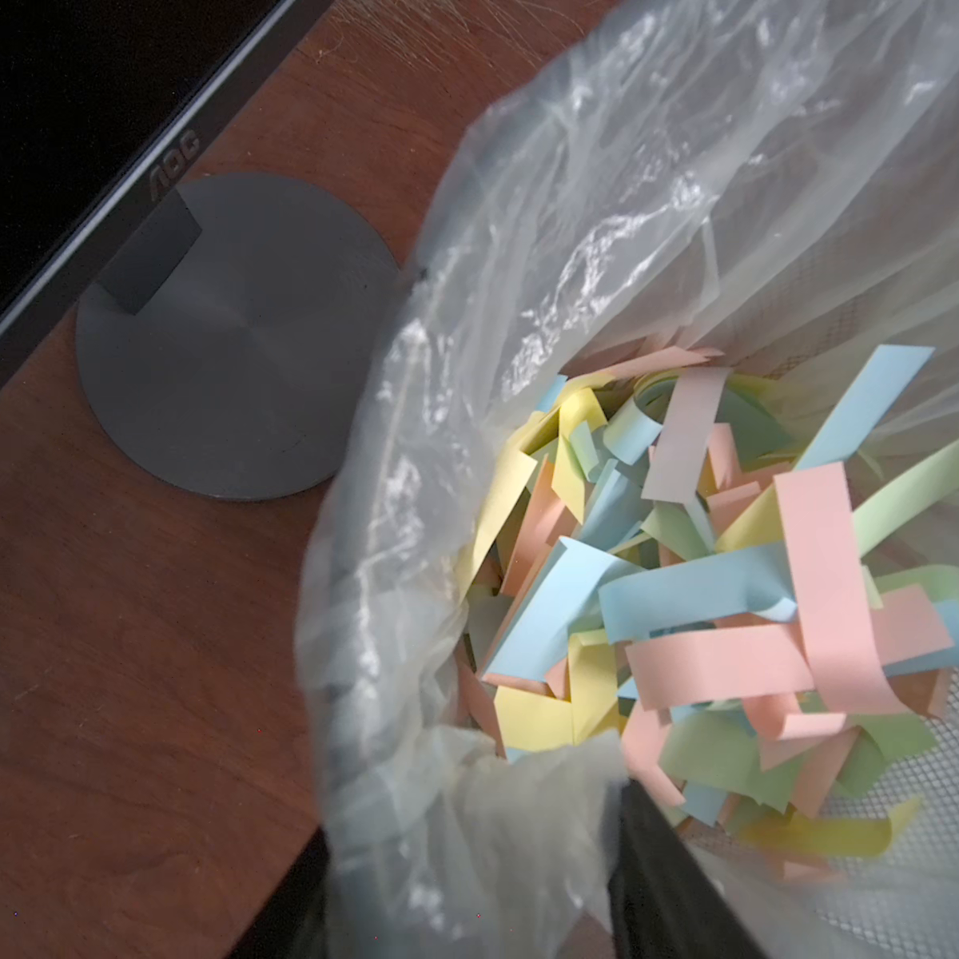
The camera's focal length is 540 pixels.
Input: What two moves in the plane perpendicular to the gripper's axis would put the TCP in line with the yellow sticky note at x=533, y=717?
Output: Right: 1.2 cm / down: 7.2 cm
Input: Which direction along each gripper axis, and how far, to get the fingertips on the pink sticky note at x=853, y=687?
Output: Right: 10.4 cm / down: 3.4 cm / forward: 5.4 cm
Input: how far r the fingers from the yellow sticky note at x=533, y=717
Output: 10.6 cm
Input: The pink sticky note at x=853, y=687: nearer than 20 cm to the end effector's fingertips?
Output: Yes
